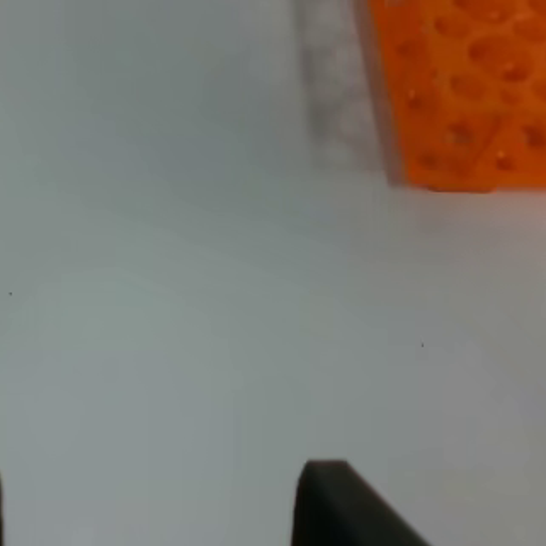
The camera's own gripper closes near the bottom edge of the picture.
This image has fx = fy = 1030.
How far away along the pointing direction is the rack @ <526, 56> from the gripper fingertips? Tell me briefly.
Roughly 378 mm.
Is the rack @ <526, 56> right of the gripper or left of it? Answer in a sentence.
I'm going with right.
